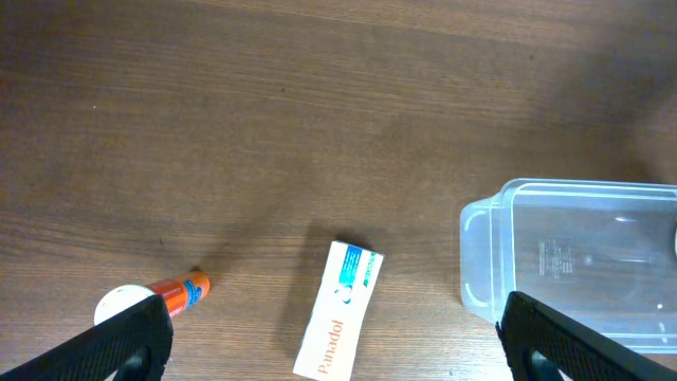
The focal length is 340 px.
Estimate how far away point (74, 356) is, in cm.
6.3
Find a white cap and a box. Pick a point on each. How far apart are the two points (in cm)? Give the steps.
White cap: at (128, 294), depth ≈ 19.2 cm
Box: at (325, 358), depth ≈ 30.0 cm
Difference in the image plane ≈ 13.8 cm
Depth difference = 30.0 − 19.2 = 10.8 cm
Total distance = √(difference in the image plane² + depth difference²) = √(13.8² + 10.8²) = 17.5 cm
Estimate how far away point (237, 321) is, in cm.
32.4
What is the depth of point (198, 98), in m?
0.35
